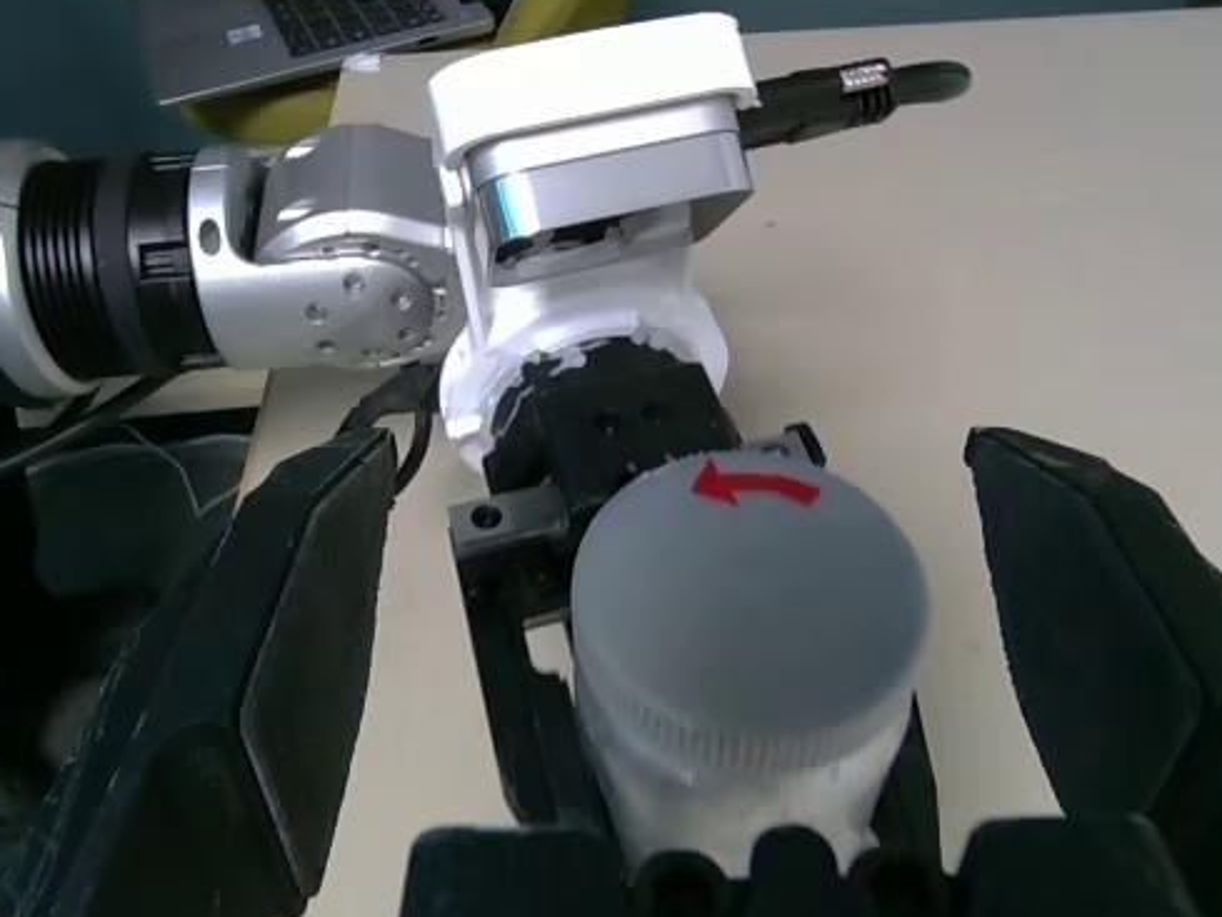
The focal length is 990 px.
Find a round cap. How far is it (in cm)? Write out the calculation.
Pixel: (750, 608)
Opposite edges: (573, 610), (925, 610)
Span in pixels = 925 - 573 = 352 px
Physical span ≈ 4.7 cm
Distance from the camera = focal length × physical span / span in pixels = 990 × 4.7 / 352 = 13.2 cm
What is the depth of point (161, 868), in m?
0.072
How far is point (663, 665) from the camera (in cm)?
12.9
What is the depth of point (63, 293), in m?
0.247
